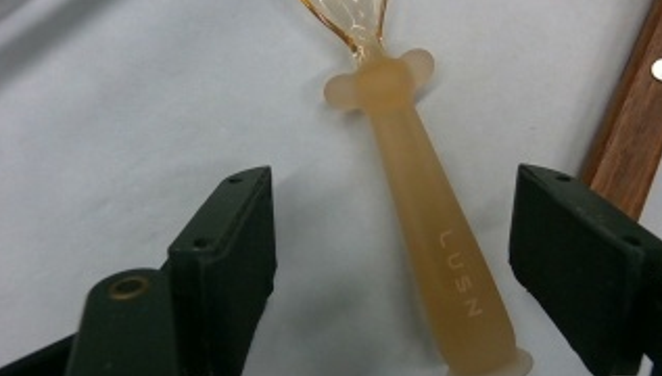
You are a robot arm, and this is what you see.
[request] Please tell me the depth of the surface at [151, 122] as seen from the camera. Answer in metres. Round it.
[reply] It's 0.11 m away.
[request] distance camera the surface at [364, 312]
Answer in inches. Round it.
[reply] Roughly 5 in.
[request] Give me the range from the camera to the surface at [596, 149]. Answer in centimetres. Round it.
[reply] Its depth is about 11 cm.
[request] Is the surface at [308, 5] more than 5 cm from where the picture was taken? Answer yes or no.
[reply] Yes.
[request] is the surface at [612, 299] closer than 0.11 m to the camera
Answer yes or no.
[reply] Yes.
